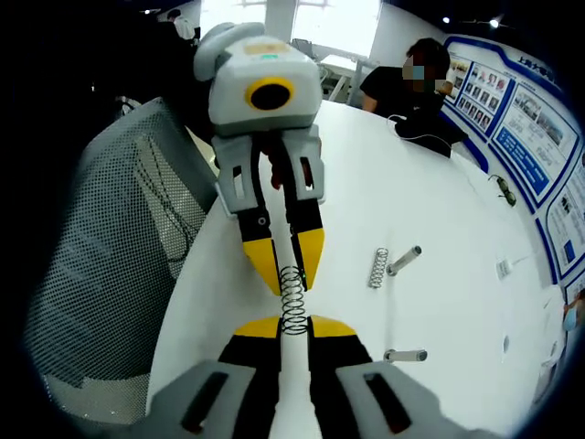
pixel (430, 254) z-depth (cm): 24.4
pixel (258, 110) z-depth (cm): 10.3
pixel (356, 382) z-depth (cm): 4.5
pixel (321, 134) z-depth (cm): 38.6
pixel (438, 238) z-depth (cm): 26.4
